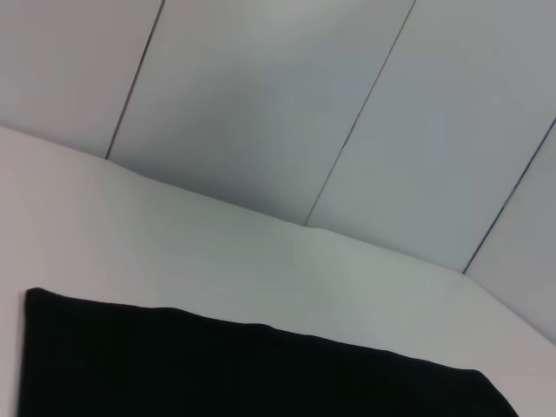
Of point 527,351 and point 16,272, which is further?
point 527,351

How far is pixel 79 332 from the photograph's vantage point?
39.9cm

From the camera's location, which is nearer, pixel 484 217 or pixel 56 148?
pixel 56 148

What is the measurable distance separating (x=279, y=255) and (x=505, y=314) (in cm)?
50.4

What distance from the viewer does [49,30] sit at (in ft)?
2.369

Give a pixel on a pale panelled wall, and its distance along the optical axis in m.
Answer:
(279,105), 0.867 m

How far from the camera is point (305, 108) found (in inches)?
34.77

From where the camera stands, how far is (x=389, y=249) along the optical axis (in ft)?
3.462

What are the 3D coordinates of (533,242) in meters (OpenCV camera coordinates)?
(0.505, 0.060, 1.032)

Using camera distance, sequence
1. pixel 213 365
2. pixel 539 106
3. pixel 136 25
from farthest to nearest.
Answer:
pixel 539 106
pixel 136 25
pixel 213 365

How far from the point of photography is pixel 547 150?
3.422ft

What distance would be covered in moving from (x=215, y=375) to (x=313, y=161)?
561 mm

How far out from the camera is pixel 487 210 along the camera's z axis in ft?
3.579

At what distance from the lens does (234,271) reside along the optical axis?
0.630 m

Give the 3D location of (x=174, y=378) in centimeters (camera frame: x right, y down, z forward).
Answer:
(-7.3, 12.5, 39.9)

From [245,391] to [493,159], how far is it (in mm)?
803

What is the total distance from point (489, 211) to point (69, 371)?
94.2 centimetres

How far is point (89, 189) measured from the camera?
0.668m
